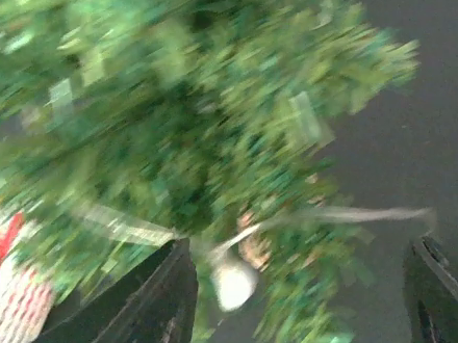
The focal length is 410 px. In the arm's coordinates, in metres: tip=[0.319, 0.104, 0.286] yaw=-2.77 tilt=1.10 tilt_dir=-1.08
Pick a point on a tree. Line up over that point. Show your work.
Tree: pixel (145, 15)
Spot straight below the gripper: below the picture
Gap right in the picture: about -0.032 m
Gap up in the picture: about 0.052 m
Picture right, in the arm's axes = (cos(yaw), sin(yaw)) = (cos(-2.77), sin(-2.77)) = (-0.932, -0.363)
Picture up, in the arm's axes = (-sin(yaw), cos(yaw)) = (0.363, -0.932)
Move = gap right * picture right + gap up * picture up = -0.032 * (-0.932, -0.363) + 0.052 * (0.363, -0.932) = (0.049, -0.037) m
Target = tip + move = (0.319, 0.104) + (0.049, -0.037) = (0.368, 0.067) m
Length of the move = sqrt(0.049^2 + (-0.037)^2) = 0.061 m
Lined up to begin with (within 0.02 m)? 0.061 >= 0.02, so no
